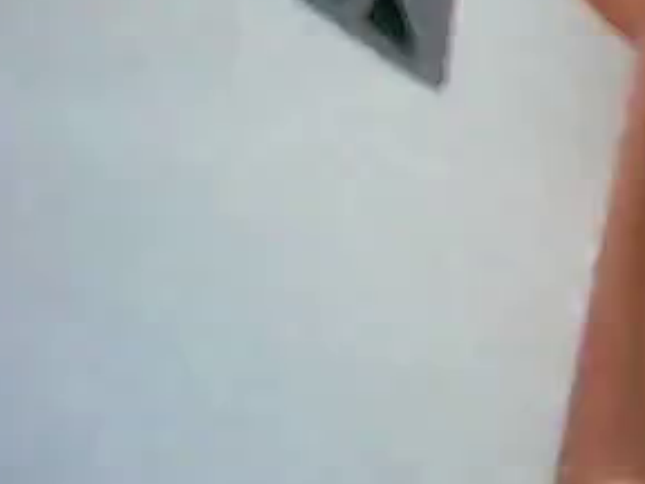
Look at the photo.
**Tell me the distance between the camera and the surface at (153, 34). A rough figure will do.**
Around 13 cm.

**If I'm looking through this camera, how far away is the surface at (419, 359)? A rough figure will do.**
It's about 15 cm away.

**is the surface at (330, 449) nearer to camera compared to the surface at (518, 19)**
no

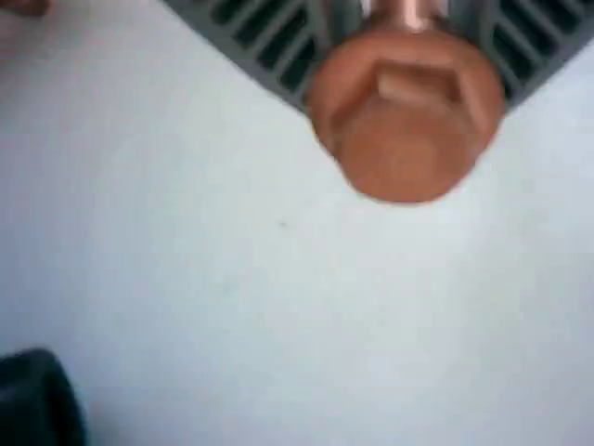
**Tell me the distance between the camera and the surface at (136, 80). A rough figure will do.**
Around 11 cm.

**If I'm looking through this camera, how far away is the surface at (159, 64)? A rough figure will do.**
It's about 11 cm away.

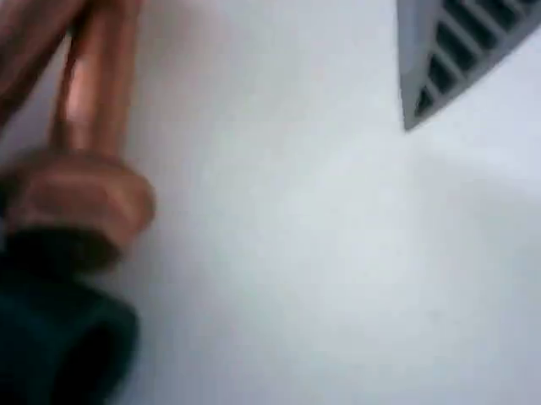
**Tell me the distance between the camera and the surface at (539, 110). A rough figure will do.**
Around 11 cm.

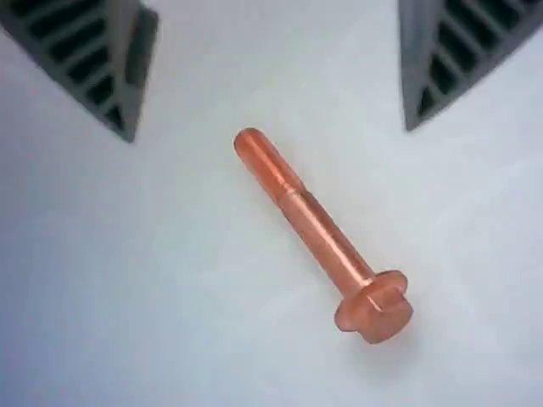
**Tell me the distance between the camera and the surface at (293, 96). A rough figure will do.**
Around 20 cm.

